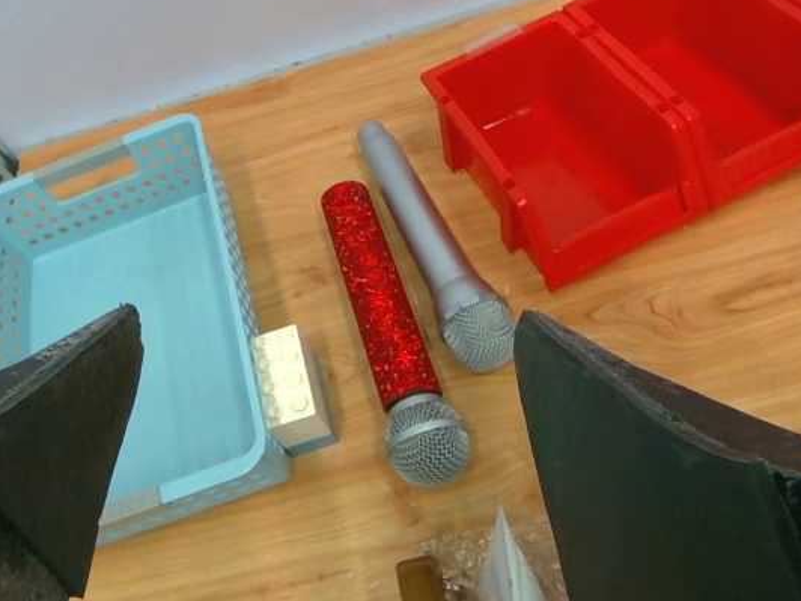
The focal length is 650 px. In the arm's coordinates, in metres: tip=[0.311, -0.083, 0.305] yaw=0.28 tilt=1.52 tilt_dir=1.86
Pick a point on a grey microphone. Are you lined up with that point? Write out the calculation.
Grey microphone: pixel (475, 317)
Where the gripper would land if lowered straight down: (440, 535)
Gap right in the image ≈ 0.032 m
Gap up in the image ≈ 0.131 m
Image right, in the arm's axes = (cos(yaw), sin(yaw)) = (cos(0.28), sin(0.28)) = (0.961, 0.276)
Image up, in the arm's axes = (-sin(yaw), cos(yaw)) = (-0.276, 0.961)
Move = gap right × image right + gap up × image up = 0.032 × (0.961, 0.276) + 0.131 × (-0.276, 0.961) = (-0.005, 0.135) m
New position = tip + move = (0.311, -0.083) + (-0.005, 0.135) = (0.306, 0.052) m
Distance to move = √((-0.005)² + 0.135²) = 0.135 m
Lined up (within 0.02 m)? 0.135 ≥ 0.02, so no
